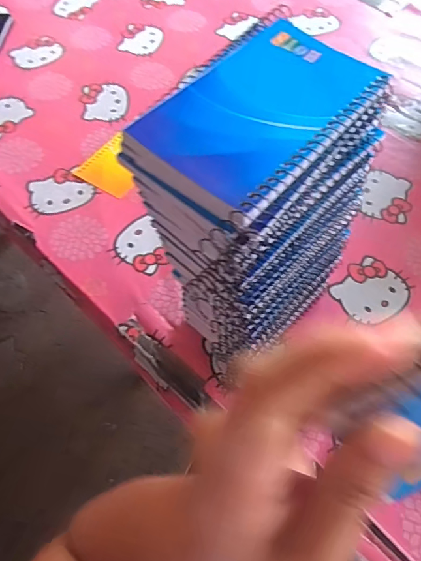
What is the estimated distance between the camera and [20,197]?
557 millimetres

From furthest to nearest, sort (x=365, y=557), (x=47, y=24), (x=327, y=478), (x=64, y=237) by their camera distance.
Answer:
(x=47, y=24) → (x=64, y=237) → (x=365, y=557) → (x=327, y=478)

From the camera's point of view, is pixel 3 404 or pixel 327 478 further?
pixel 3 404

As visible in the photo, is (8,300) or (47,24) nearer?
(47,24)

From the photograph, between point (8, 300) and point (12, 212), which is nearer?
point (12, 212)

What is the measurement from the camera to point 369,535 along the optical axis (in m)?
0.34

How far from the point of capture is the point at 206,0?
782 mm

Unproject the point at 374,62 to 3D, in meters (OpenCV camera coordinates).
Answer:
(0.260, -0.344, 0.668)

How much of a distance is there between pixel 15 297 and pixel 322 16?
49.22 inches

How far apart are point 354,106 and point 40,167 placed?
473 mm

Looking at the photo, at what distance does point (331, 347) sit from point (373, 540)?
1.042 feet

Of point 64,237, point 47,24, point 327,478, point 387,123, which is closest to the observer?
point 327,478

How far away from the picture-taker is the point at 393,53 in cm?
68.1

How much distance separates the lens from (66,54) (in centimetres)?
71.5

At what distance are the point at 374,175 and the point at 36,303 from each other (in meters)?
1.25

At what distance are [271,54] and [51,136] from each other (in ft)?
1.48

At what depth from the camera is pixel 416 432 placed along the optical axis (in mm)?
117

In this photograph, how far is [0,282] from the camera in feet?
4.97

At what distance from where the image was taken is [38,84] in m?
0.67

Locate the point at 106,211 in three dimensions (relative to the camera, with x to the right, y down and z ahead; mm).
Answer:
(-124, -83, 534)

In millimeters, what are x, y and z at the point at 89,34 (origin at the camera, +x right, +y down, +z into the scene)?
(-199, -409, 738)

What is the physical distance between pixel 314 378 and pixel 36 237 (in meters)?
0.48

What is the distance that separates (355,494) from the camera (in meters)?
0.12
